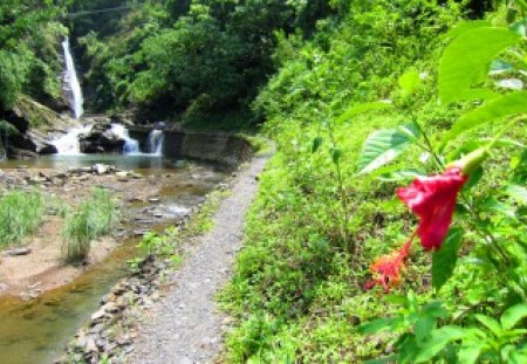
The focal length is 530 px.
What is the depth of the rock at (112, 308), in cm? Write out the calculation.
Edge pixels: (101, 307), (119, 307)
True size ≈ 19.4 cm
Apparent size = 119 − 101 = 18 px
Depth = focal length × true size ÷ apparent size = 530 × 19.4 ÷ 18 = 571.2 cm
